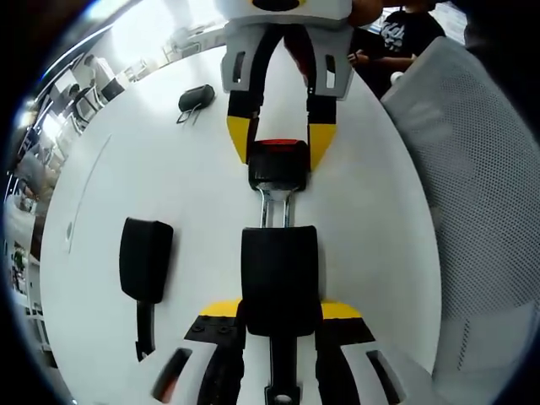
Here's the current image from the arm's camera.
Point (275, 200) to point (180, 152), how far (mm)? Around 133 mm.
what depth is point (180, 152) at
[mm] Around 179 mm.
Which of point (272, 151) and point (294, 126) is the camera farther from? Point (294, 126).
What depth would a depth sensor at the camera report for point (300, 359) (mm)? Around 103 mm.
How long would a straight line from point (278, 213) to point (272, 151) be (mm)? Around 53 mm.
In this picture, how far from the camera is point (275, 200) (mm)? Around 148 mm.
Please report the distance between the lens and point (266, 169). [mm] Around 141 mm.
